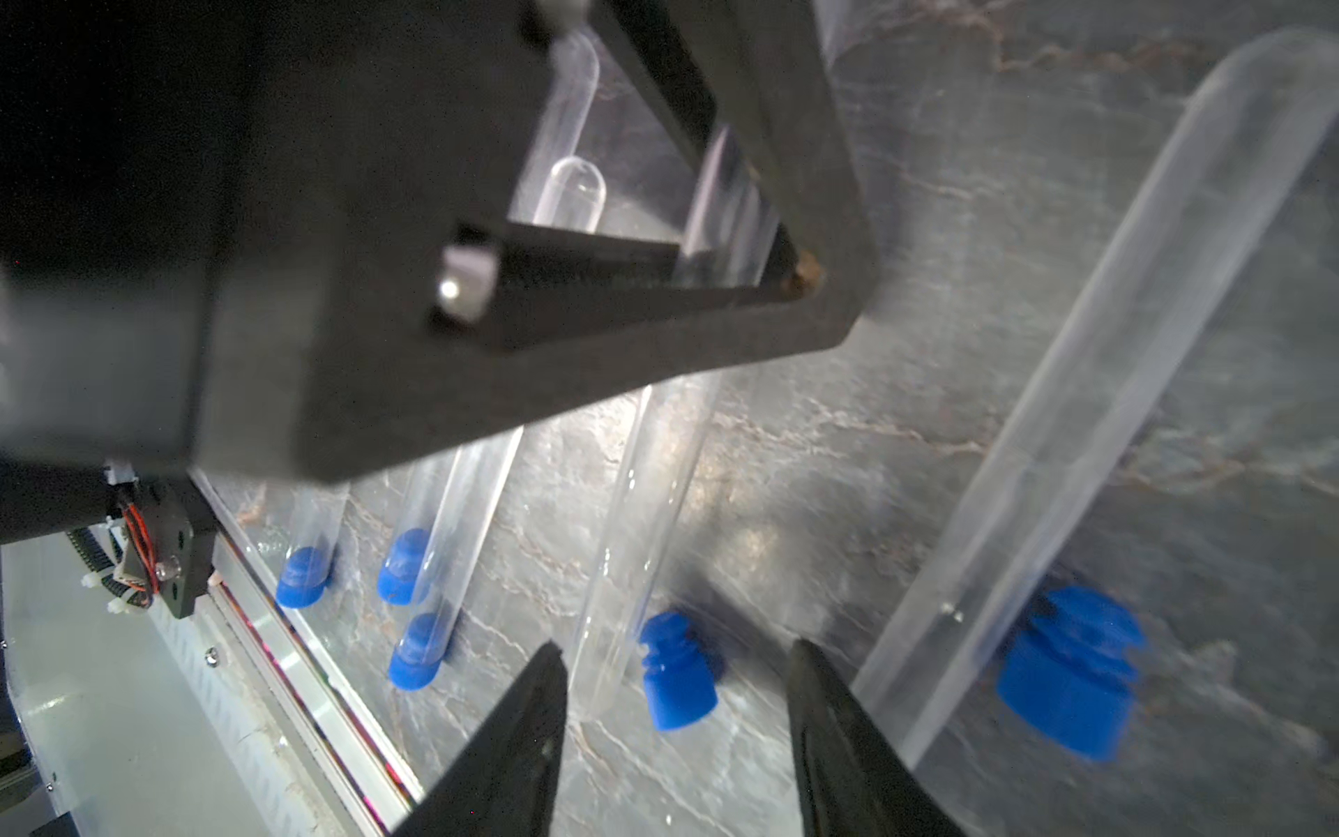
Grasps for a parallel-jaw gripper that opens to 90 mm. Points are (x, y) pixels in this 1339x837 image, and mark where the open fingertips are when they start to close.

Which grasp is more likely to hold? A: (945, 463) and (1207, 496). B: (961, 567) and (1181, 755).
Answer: B

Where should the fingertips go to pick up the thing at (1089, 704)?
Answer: [[938, 593], [1208, 702]]

